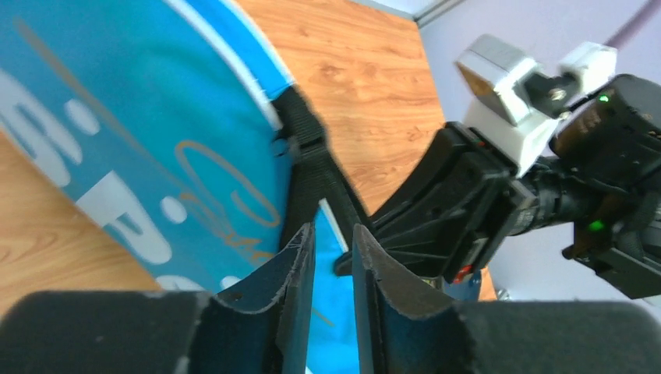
Depth comparison between the surface at (531, 19) and the surface at (646, 224): which is farther?
A) the surface at (646, 224) B) the surface at (531, 19)
=> B
What's nearer the camera in this picture, the surface at (521, 298) or the surface at (61, 163)?
A) the surface at (521, 298) B) the surface at (61, 163)
=> B
Seen from the camera, which is farther off, the surface at (429, 28) or the surface at (376, 275)?
A) the surface at (376, 275) B) the surface at (429, 28)
=> B
Is the surface at (245, 190) less than 45cm from the camera?
A) Yes B) No
=> A
